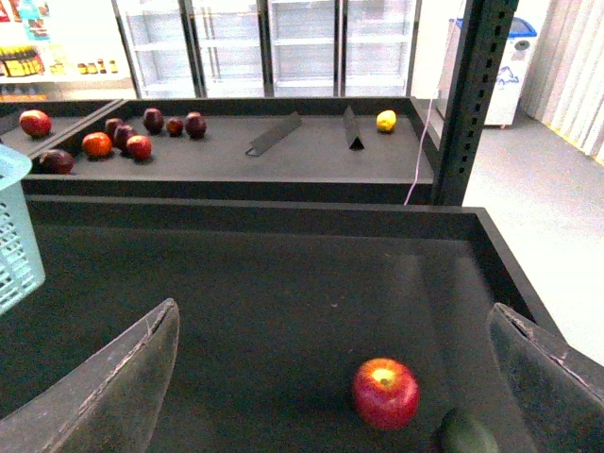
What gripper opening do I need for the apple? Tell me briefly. 79 mm or so.
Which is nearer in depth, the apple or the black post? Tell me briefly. The apple, I think.
